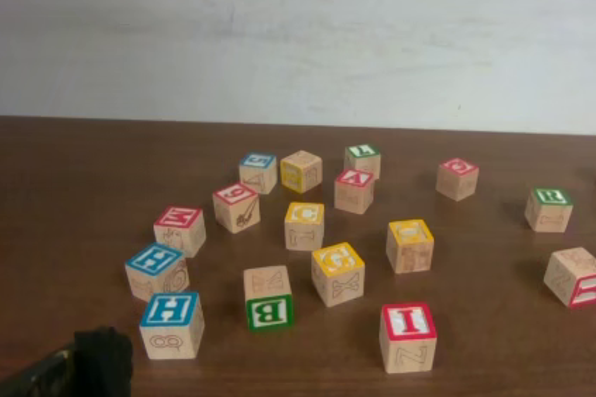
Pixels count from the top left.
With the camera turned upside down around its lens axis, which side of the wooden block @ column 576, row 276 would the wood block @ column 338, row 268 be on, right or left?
right

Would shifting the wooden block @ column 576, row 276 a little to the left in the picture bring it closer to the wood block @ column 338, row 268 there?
yes

